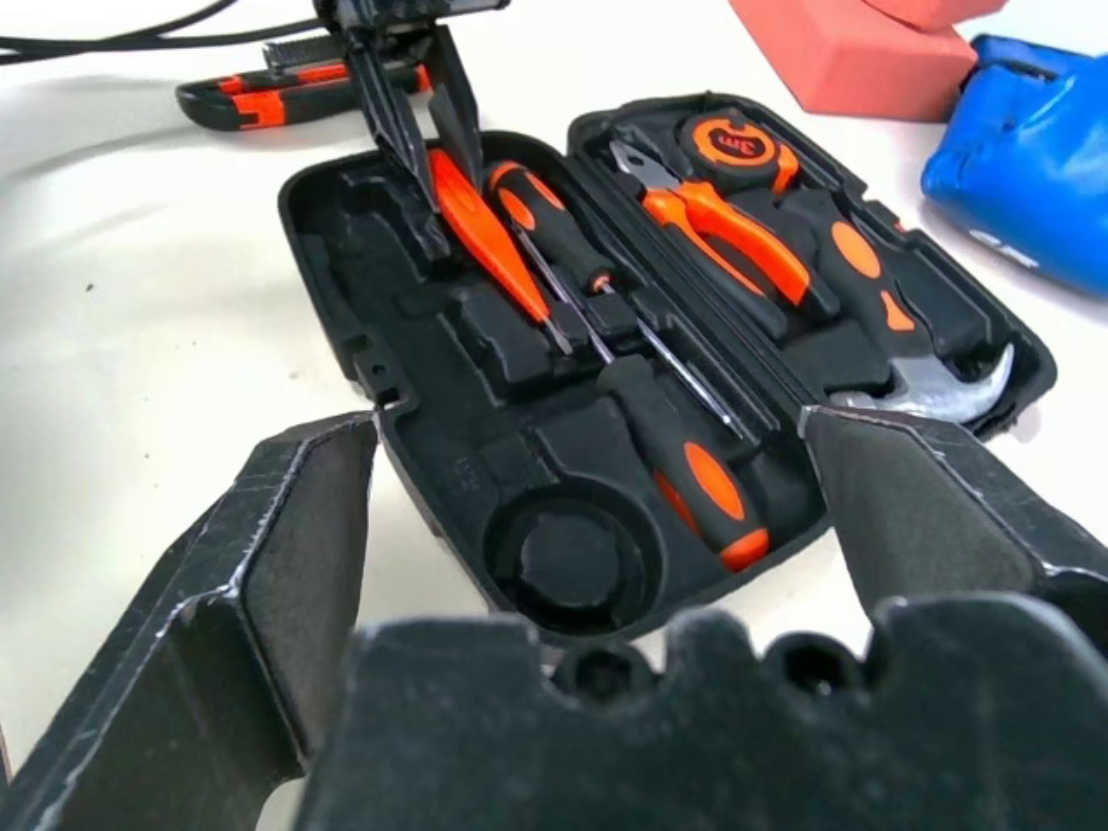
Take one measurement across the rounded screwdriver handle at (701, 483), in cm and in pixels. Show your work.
Physical span ≈ 9.0 cm
Opposite edges: (611, 363), (758, 558)
Span in pixels = sqrt((758 - 611)^2 + (558 - 363)^2) = 244 px
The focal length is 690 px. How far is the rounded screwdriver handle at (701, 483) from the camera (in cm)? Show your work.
Distance from the camera = focal length * physical span / span in pixels = 690 * 9.0 / 244 = 25.5 cm
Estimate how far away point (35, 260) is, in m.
0.278
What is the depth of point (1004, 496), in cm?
6.5
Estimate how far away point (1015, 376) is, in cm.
30.0
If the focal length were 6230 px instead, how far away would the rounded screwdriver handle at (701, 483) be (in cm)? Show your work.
Distance from the camera = focal length * physical span / span in pixels = 6230 * 9.0 / 244 = 229.8 cm
